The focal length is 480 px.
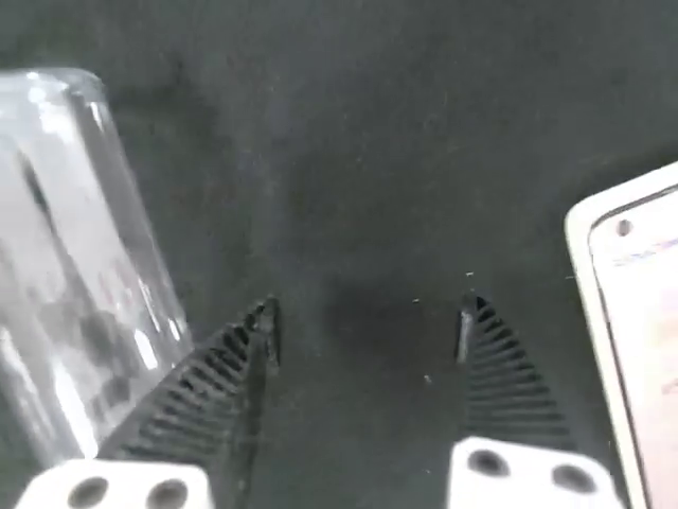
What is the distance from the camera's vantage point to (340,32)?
0.124 m

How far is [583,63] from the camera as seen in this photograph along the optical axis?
0.425 feet

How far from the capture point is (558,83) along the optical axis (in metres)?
0.130

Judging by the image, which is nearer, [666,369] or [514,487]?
[514,487]

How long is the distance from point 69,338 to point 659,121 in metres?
0.178

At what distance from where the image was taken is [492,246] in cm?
13.9

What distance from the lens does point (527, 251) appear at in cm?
14.0

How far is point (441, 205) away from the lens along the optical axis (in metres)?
0.135

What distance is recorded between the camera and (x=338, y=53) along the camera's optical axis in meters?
0.125

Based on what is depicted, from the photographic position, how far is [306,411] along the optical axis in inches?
5.82

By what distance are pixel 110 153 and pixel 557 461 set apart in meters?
0.122

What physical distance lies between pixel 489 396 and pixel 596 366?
0.256 ft

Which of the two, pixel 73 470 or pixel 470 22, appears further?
pixel 470 22

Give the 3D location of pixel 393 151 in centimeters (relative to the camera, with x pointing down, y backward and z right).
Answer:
(-2.6, -13.1, 1.7)

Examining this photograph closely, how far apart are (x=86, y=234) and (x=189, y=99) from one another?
4.7 cm

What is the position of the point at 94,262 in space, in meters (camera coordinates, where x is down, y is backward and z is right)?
(0.004, -0.134, -0.066)

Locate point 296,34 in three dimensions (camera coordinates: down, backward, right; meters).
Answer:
(-0.054, -0.123, -0.009)

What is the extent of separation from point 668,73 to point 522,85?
42 millimetres

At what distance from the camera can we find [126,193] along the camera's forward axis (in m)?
0.130

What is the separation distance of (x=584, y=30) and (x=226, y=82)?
95 millimetres
